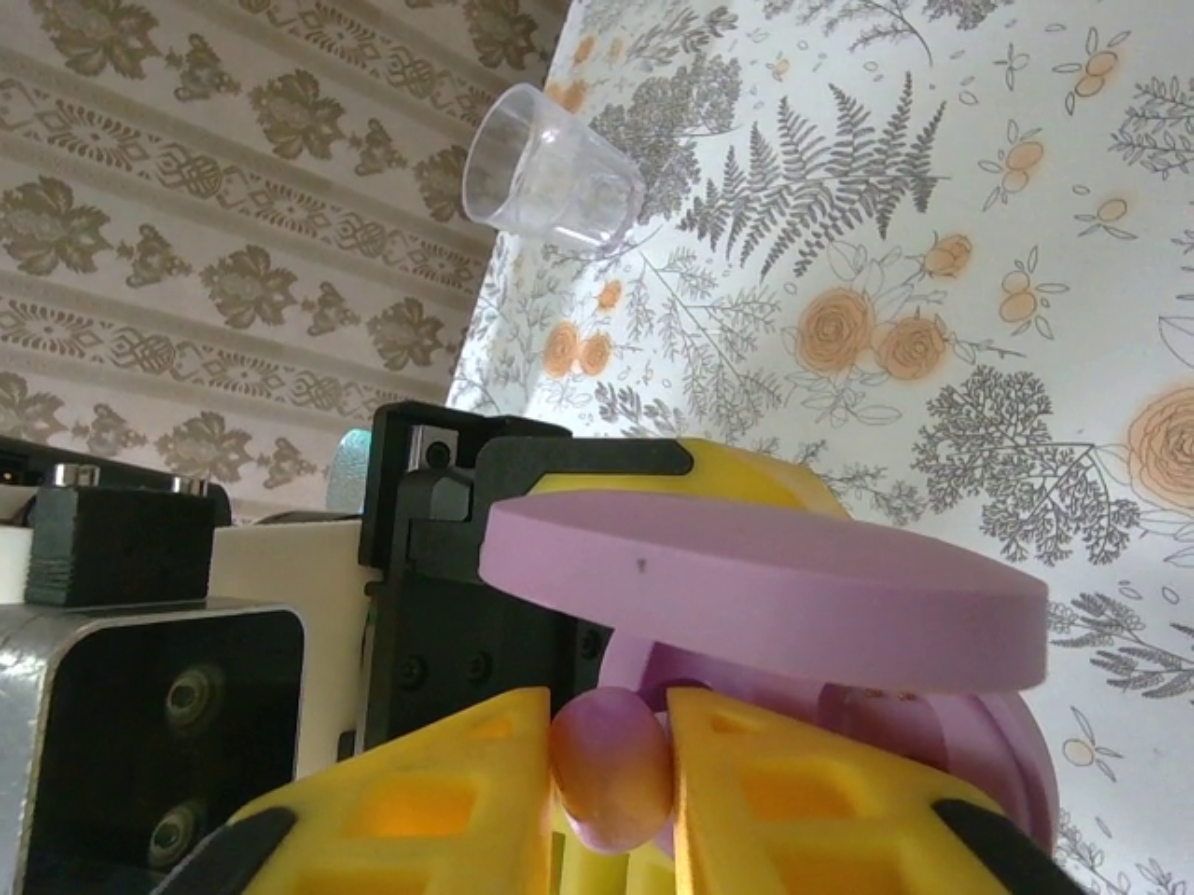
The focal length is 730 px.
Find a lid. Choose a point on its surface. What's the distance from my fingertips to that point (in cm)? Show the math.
Where the fingertips would meet: at (611, 724), depth ≈ 9.3 cm
Lid: at (769, 588), depth ≈ 5.5 cm
Forward = object depth - fingertip depth = 5.5 - 9.3 = -3.8 cm
Right of the fingertips ≈ 1.1 cm
Down from the fingertips ≈ -2.5 cm
Total distance = sqrt(forward^2 + right^2 + down^2) = sqrt((-3.8)^2 + 1.1^2 + (-2.5)^2) = 4.7 cm
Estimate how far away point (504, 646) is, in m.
0.147
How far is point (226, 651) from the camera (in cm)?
9.9
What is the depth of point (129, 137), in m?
0.517
